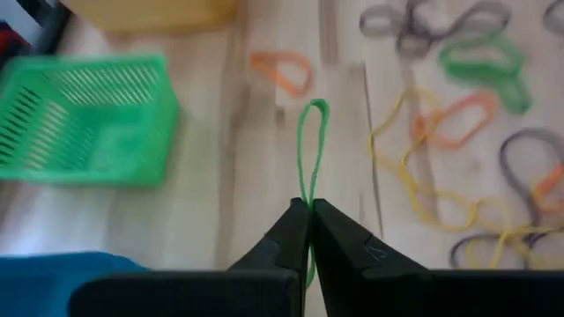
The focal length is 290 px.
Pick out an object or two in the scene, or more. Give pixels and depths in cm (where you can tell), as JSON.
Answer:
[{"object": "green basket", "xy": [84, 119], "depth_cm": 29.4}, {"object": "green rubber band", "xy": [310, 151]}]

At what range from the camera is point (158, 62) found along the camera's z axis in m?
0.241

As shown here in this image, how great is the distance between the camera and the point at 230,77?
0.295 m

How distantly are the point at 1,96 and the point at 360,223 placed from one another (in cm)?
32.4

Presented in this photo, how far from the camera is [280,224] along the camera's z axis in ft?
0.267

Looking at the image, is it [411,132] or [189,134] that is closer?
[411,132]

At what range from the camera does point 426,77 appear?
0.869 ft

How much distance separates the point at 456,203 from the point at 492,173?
0.132 ft

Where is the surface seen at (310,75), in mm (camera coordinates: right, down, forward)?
(26, -85, 283)

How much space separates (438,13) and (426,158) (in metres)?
0.167

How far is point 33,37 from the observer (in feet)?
1.101

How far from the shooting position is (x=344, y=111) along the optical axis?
0.859 feet

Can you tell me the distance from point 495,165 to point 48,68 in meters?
0.396

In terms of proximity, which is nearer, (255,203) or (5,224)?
(255,203)

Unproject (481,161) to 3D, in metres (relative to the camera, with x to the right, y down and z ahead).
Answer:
(0.158, 0.000, 0.227)

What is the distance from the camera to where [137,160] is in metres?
0.205

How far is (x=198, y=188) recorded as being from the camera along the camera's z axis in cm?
25.0

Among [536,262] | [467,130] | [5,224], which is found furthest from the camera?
[5,224]
